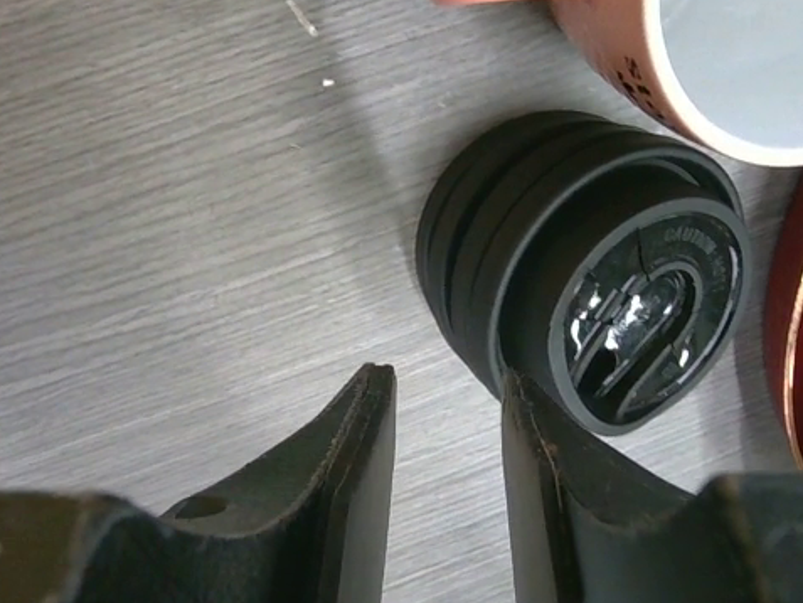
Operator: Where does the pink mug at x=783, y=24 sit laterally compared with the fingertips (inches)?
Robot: 3.1 in to the right
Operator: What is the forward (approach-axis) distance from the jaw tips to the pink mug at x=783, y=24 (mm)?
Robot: about 66 mm
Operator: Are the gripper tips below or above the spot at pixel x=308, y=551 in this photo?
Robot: above
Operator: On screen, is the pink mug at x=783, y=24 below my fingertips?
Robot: no
